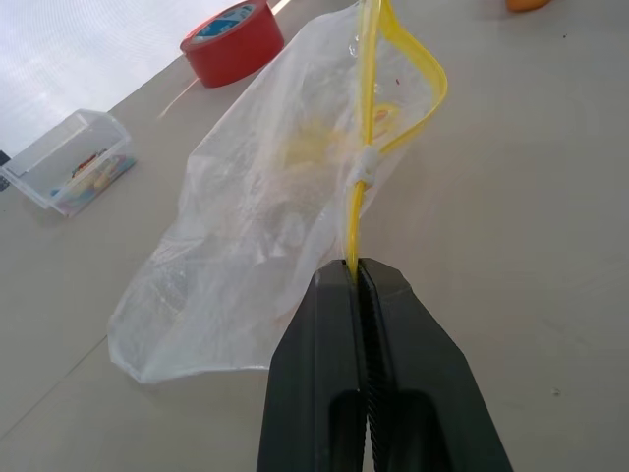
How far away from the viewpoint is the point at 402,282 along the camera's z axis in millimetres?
82

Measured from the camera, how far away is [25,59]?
0.622m

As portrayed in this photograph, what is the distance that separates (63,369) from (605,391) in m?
0.252

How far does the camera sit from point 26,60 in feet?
2.046

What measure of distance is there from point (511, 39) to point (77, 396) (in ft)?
1.107

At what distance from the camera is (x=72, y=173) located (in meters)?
0.410

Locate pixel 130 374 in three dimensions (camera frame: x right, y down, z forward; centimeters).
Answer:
(-9.2, 6.7, 19.3)

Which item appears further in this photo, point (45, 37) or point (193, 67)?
point (45, 37)

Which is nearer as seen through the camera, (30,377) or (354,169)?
(354,169)

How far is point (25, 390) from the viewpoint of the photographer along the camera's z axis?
0.721 feet

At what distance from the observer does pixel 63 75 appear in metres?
0.659

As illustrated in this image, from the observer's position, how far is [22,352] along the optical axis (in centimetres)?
24.5

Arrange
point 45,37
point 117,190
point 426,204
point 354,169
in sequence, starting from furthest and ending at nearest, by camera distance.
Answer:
point 45,37 → point 117,190 → point 426,204 → point 354,169

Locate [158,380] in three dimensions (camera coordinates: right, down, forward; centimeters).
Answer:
(-7.3, 6.6, 18.3)

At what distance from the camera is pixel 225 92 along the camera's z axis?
0.409 metres

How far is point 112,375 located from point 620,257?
23.0 cm

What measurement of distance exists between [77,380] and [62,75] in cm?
65.2

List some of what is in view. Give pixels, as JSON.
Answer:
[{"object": "clear plastic bag", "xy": [266, 216]}]
